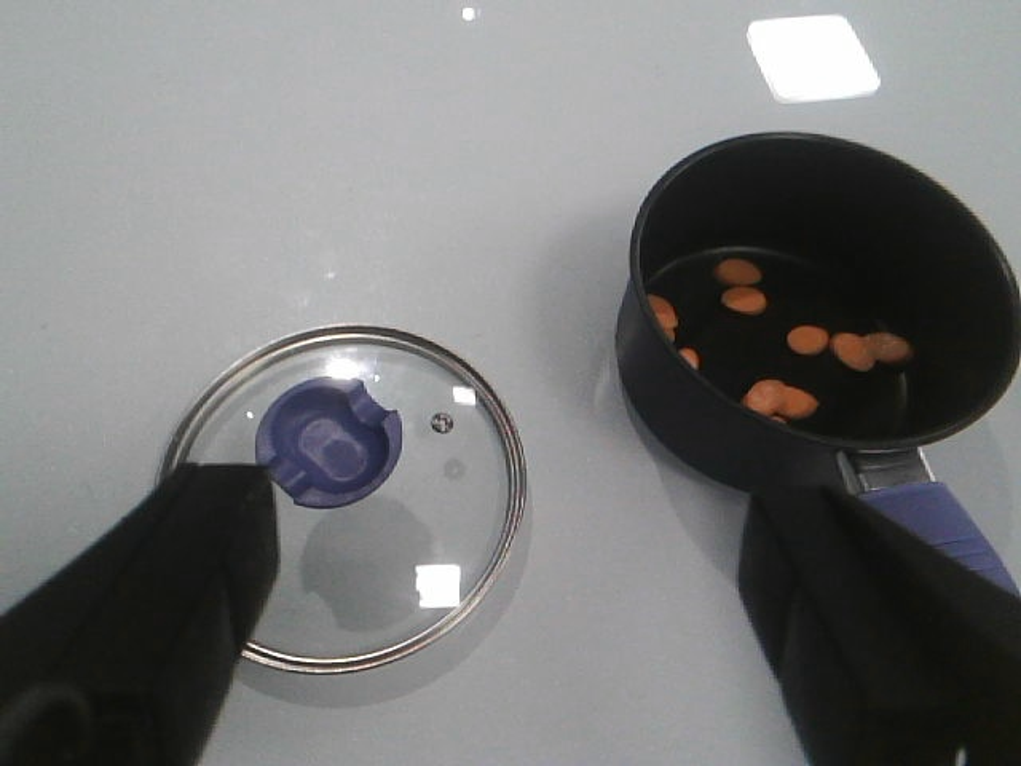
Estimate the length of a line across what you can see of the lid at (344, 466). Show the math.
Actual size ≈ 17.3 cm
Endpoints: (286, 339), (426, 643)
Size in the image = √((426 - 286)² + (643 - 339)²) = 335 px
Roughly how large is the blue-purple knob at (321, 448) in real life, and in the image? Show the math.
Actual size ≈ 5.3 cm
Endpoints: (282, 488), (372, 398)
Size in the image = √((372 - 282)² + (488 - 398)²) = 127 px
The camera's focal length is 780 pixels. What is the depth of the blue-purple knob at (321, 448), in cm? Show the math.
Depth = focal length × actual size / size in the image = 780 × 5.3 / 127 = 32.6 cm
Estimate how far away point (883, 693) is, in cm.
7.0
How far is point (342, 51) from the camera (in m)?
0.537
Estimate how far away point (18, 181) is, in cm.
46.7
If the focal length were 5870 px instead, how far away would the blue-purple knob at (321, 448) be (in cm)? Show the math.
Depth = focal length × actual size / size in the image = 5870 × 5.3 / 127 = 245.0 cm
